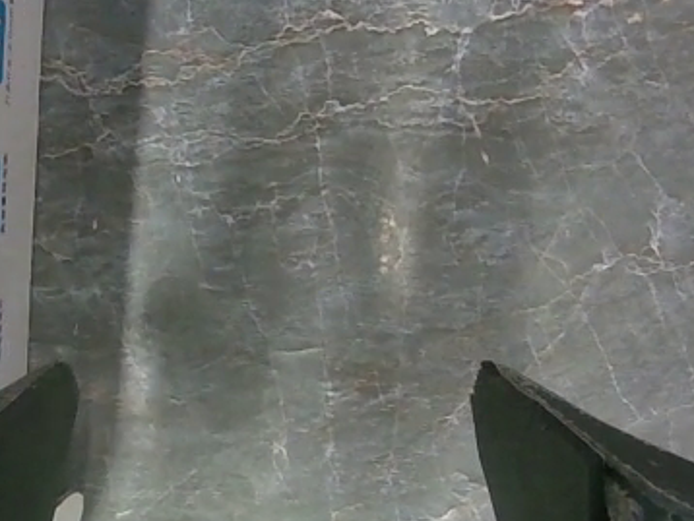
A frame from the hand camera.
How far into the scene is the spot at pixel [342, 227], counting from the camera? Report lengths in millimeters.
177 mm
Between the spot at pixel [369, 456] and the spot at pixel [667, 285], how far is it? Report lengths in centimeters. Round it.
8 cm
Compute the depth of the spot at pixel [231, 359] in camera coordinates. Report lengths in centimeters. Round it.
18 cm
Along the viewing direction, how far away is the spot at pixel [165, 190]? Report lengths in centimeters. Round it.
17 cm
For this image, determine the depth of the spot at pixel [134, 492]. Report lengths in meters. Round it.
0.19 m
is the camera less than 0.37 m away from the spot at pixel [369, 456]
yes
